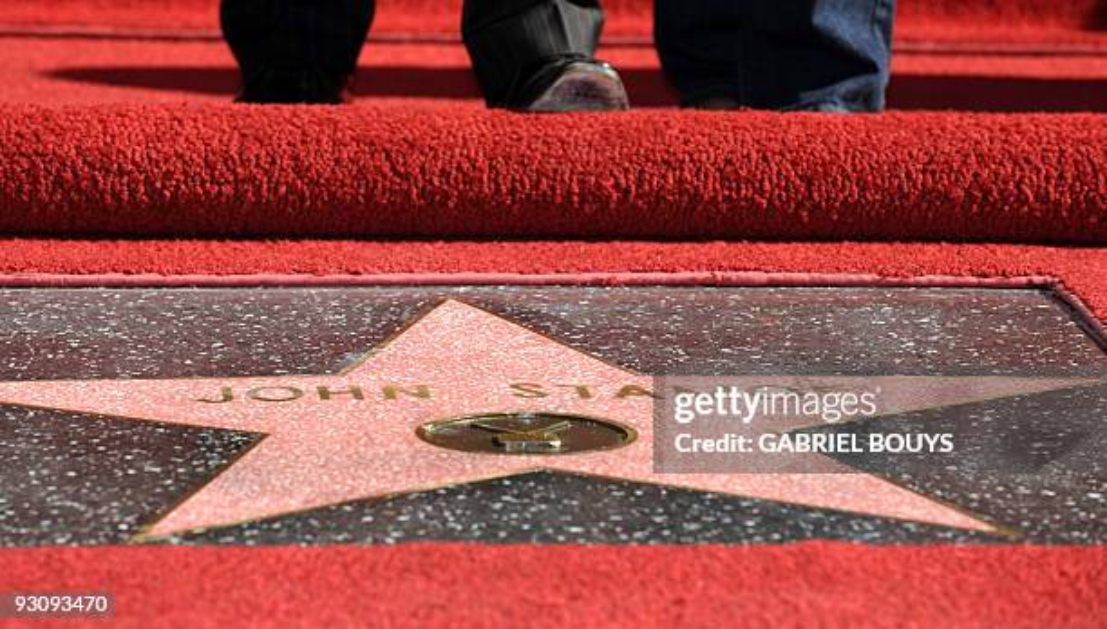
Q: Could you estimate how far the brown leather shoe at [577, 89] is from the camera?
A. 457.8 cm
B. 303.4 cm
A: B
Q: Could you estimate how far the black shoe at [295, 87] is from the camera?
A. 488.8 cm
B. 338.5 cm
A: B
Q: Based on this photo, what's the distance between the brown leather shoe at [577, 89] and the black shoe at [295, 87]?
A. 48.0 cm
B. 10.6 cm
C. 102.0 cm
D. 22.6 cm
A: A
